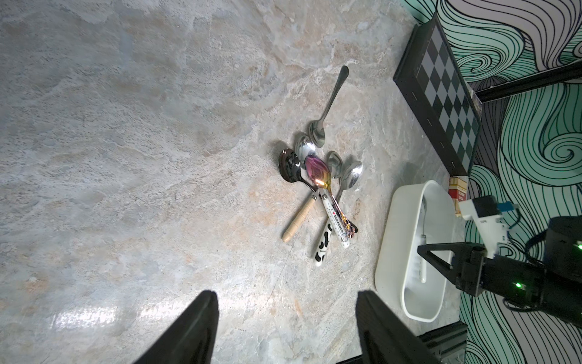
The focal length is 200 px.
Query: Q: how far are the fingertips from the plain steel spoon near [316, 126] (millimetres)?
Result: 268 millimetres
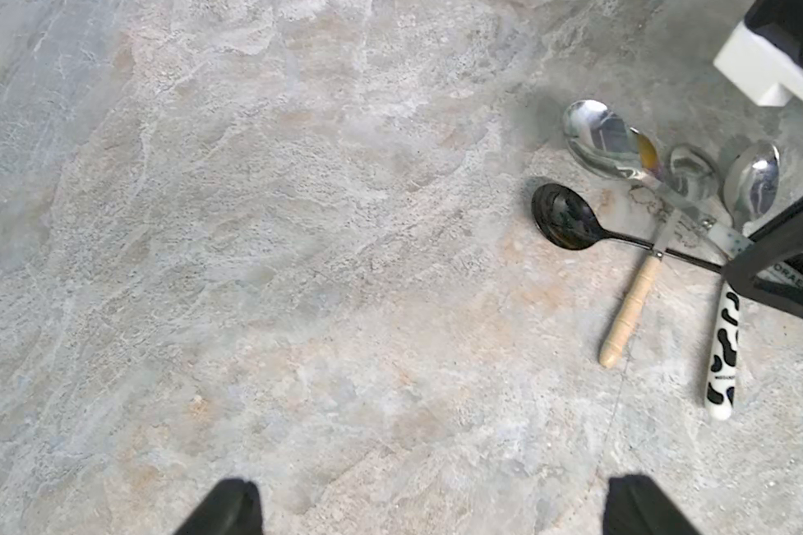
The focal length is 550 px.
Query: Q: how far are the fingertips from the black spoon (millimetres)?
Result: 280 millimetres
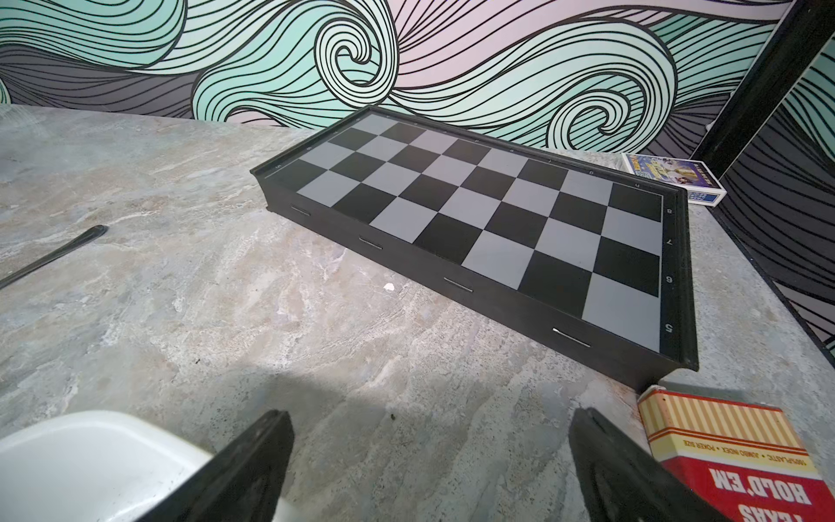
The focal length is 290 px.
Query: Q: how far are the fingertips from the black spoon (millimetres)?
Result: 345 millimetres
